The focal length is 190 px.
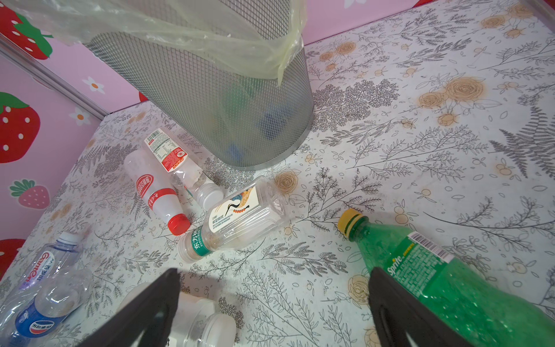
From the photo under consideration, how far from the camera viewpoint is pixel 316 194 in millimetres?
280

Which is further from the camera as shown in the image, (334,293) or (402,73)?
(402,73)

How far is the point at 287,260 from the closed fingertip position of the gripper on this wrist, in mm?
171

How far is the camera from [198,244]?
0.26 metres

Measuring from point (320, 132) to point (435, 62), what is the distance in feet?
0.69

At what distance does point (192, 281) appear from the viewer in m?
0.29

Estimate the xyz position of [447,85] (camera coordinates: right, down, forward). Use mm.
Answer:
(255, -116, 286)

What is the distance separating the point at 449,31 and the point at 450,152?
234mm

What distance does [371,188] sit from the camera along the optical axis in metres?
0.26

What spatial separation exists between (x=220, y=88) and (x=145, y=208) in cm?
32.9

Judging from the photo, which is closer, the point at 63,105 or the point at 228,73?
the point at 228,73

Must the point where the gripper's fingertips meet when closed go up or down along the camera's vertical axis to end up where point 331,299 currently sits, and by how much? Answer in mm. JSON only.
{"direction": "down", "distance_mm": 85}

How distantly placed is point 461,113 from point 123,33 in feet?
1.26

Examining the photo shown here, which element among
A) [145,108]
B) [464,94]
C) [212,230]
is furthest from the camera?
[145,108]

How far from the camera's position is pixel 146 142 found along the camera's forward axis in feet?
1.25

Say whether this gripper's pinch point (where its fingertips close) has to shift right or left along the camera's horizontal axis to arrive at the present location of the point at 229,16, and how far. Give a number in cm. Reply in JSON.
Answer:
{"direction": "left", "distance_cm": 3.2}

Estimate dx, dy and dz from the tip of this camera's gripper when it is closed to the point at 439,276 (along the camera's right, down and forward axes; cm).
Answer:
(12.6, 2.5, 5.3)

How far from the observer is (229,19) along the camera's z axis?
0.14 m

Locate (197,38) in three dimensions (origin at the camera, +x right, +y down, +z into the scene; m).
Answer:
(-0.058, -0.093, 0.147)

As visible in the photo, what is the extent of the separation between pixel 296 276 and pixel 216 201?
6.51 inches

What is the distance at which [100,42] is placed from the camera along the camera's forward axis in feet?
0.52

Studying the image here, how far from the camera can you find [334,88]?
0.37 metres

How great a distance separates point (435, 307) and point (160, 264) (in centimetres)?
36.1

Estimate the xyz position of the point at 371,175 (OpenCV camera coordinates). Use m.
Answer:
(0.132, 0.008, 0.264)

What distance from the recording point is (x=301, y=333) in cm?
21.2

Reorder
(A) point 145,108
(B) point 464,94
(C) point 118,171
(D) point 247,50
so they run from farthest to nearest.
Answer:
(A) point 145,108
(C) point 118,171
(B) point 464,94
(D) point 247,50

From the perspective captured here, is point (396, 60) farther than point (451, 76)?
Yes
